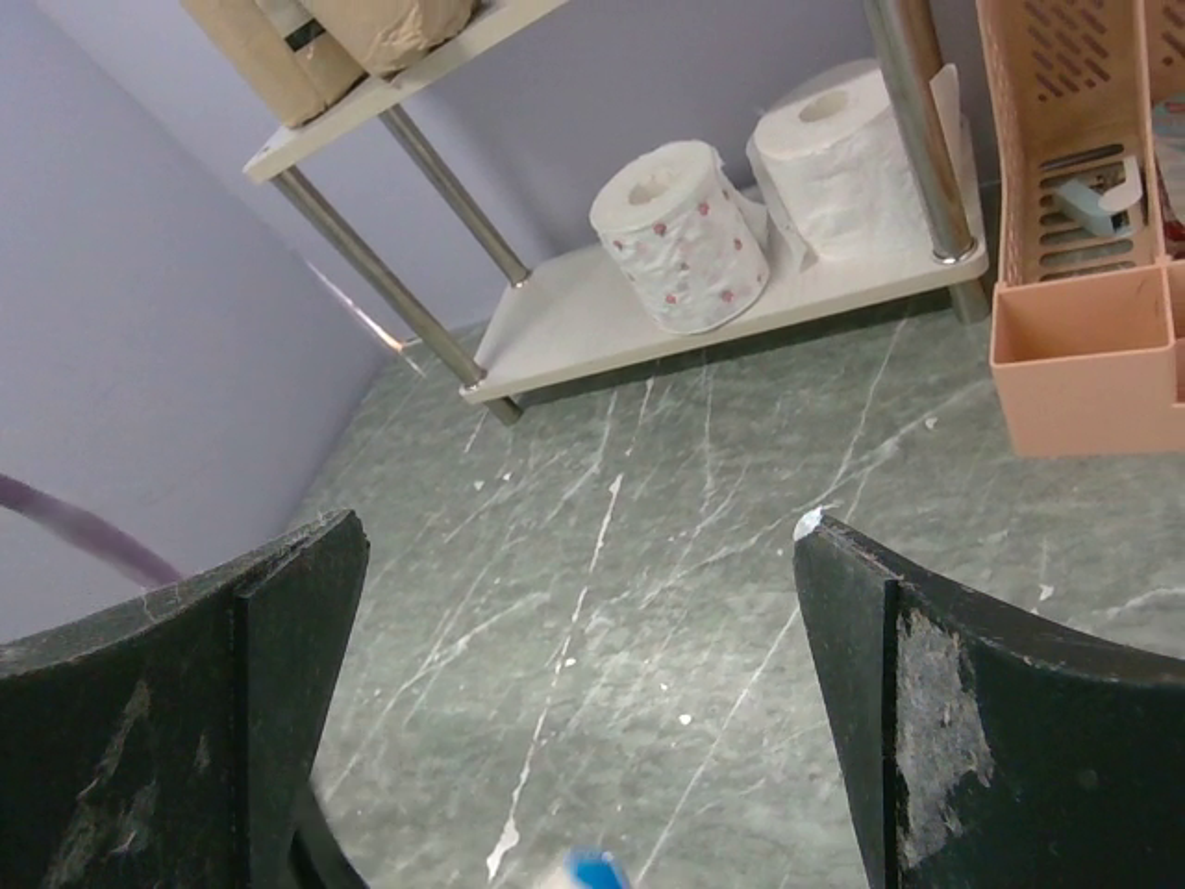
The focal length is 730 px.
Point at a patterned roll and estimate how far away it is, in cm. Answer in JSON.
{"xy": [678, 234], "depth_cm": 53.9}
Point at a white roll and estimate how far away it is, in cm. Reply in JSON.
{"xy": [843, 160], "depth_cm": 50.5}
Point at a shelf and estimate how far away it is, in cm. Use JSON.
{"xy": [611, 325], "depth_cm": 69.0}
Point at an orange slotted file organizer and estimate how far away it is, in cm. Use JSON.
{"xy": [1085, 241], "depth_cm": 53.6}
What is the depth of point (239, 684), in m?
0.10
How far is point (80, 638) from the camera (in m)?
0.08
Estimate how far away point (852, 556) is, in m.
0.12
